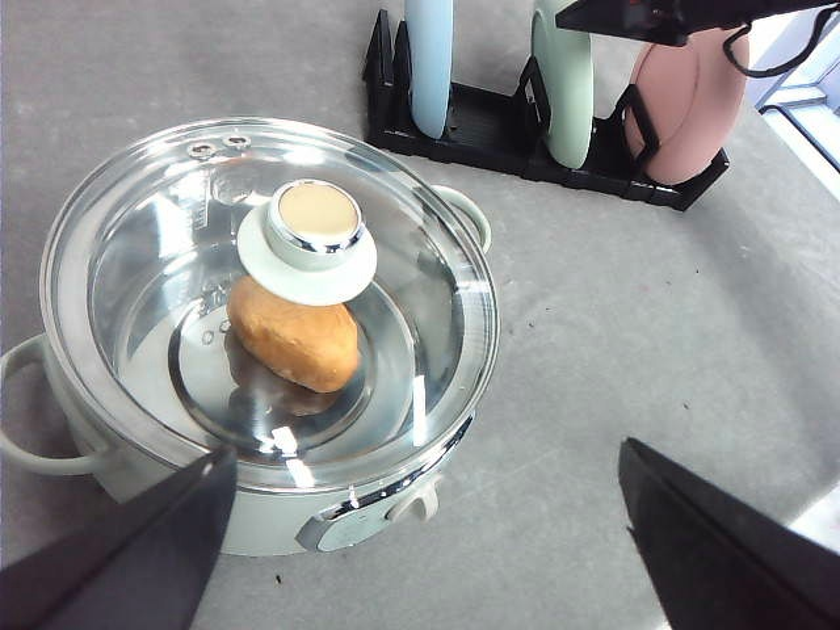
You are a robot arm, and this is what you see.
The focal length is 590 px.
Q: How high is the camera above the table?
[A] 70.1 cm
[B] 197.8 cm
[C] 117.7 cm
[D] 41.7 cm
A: D
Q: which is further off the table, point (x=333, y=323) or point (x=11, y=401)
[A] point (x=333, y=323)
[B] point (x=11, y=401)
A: A
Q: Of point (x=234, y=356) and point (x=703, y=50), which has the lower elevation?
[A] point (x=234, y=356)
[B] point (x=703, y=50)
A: A
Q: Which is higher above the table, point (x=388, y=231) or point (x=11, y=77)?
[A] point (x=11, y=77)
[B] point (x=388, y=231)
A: B
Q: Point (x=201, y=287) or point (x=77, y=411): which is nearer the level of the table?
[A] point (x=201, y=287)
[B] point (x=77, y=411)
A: A
